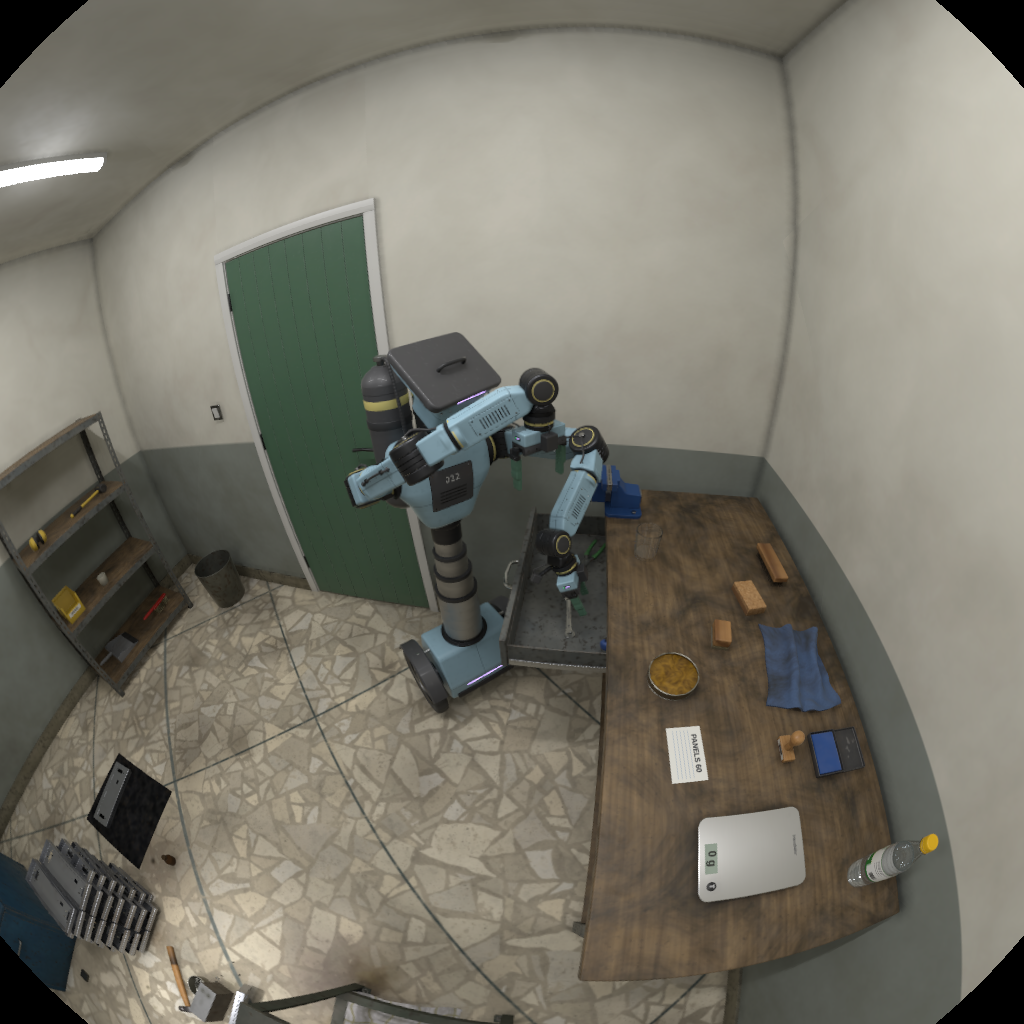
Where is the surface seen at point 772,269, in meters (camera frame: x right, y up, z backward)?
(0.901, 0.839, -1.000)

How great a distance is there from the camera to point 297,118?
0.87 meters

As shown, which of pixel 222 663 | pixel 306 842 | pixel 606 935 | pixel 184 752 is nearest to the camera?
pixel 606 935

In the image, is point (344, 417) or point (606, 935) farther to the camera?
point (344, 417)

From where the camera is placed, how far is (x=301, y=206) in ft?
3.64

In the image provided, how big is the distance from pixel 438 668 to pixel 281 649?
3.567ft

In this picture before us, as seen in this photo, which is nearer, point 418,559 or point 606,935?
point 606,935

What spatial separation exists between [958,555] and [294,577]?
2974 millimetres

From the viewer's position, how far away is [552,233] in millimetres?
1103

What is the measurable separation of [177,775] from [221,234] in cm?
260.5

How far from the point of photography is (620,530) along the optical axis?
1286 mm

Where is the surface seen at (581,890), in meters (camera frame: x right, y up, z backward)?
(0.250, -1.359, -0.966)

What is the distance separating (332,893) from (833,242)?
276.3cm

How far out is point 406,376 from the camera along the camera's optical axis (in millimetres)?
888

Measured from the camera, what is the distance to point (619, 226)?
3.442ft

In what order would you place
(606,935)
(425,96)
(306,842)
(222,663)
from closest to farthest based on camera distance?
(606,935)
(425,96)
(306,842)
(222,663)

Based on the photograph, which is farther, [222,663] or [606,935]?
[222,663]

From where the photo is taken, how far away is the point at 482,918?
0.89 metres

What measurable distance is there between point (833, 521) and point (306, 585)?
106.93 inches

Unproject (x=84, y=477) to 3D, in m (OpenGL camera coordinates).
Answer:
(-2.815, 0.227, -1.543)

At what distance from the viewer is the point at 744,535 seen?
1.22m

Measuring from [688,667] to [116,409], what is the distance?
3461 mm

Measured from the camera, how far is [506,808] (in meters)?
1.28
